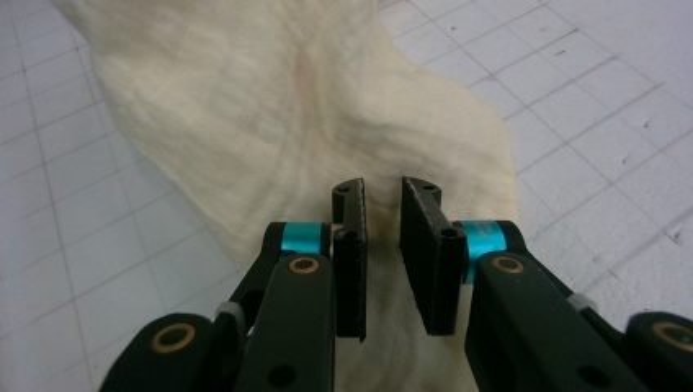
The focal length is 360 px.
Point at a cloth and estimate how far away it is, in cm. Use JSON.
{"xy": [270, 100], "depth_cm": 12.0}
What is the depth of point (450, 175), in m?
0.101
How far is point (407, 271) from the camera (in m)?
0.090
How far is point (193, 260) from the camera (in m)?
0.112
